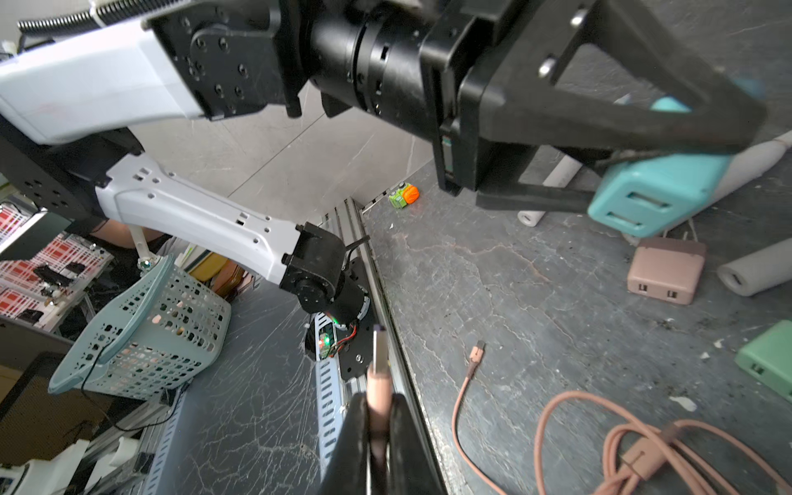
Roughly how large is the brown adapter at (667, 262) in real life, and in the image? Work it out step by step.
Actual size ≈ 4.9 cm
Edges: (658, 298), (673, 239)
Size in pixels = sqrt((673 - 658)^2 + (298 - 239)^2) = 61 px
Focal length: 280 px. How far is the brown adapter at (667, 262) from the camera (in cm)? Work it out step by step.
Depth = focal length * actual size / size in pixels = 280 * 4.9 / 61 = 22.5 cm
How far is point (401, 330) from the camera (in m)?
0.371
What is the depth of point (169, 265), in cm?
53.7
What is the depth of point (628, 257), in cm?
27.3
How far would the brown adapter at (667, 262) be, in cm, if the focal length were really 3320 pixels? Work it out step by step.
Depth = focal length * actual size / size in pixels = 3320 * 4.9 / 61 = 266.7 cm
